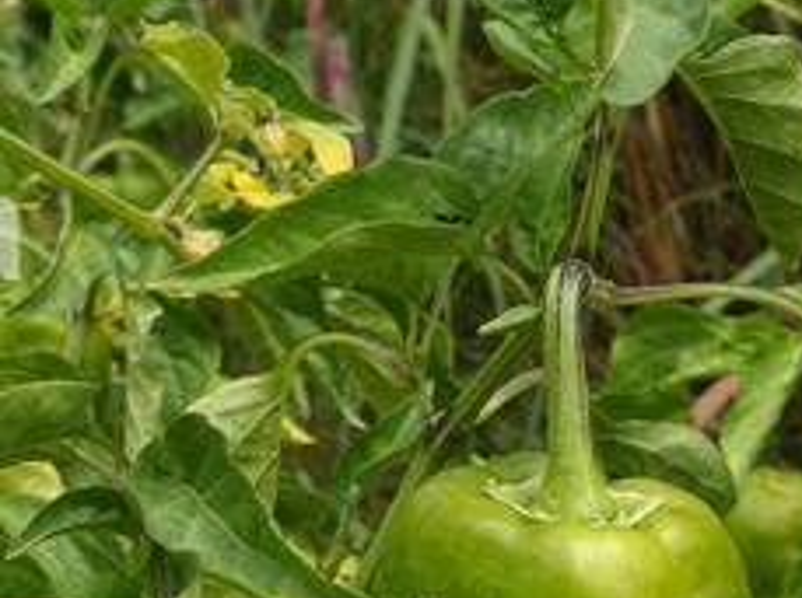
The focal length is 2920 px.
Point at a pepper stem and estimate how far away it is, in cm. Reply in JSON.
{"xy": [569, 403], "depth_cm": 56.9}
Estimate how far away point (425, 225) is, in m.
0.53
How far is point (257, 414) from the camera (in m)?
0.59
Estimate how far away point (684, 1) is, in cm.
51.7
